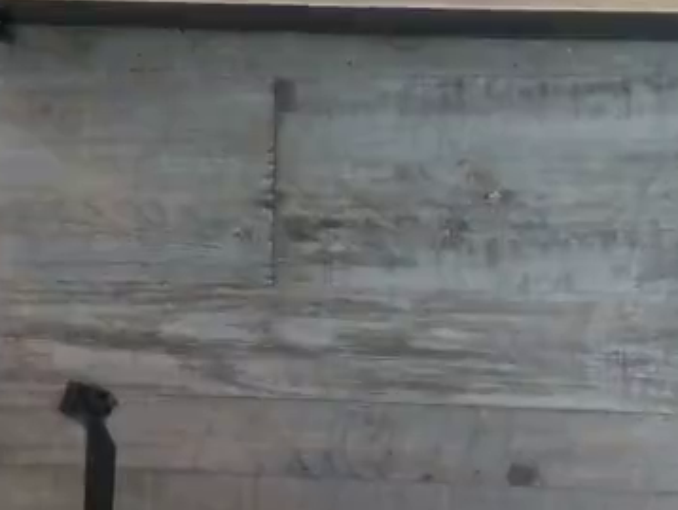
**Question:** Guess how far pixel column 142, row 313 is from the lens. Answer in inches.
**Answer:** 28.2 inches

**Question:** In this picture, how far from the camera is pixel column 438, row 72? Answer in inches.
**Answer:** 28.2 inches

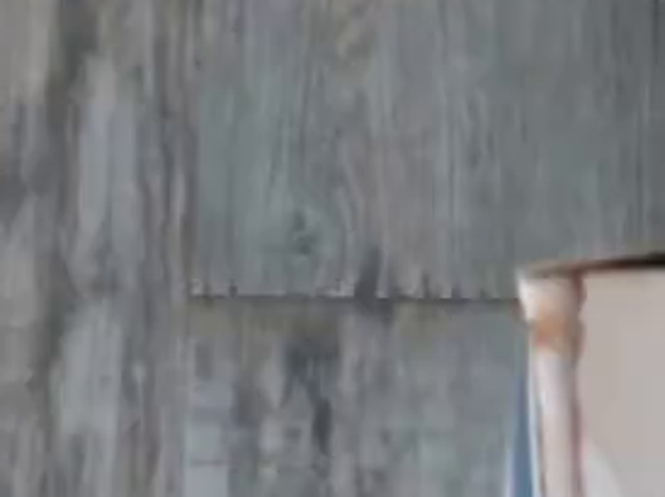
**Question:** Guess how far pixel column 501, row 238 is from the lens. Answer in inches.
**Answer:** 16.8 inches

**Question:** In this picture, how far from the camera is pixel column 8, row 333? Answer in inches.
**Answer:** 17.5 inches

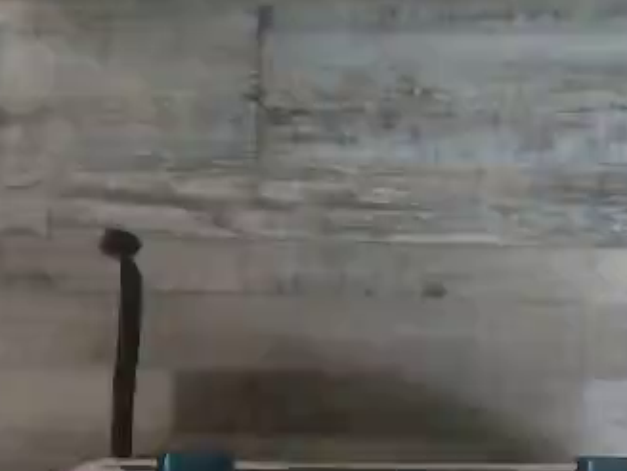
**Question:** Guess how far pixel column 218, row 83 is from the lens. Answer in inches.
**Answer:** 39.4 inches

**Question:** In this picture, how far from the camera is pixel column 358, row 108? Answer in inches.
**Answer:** 39.2 inches

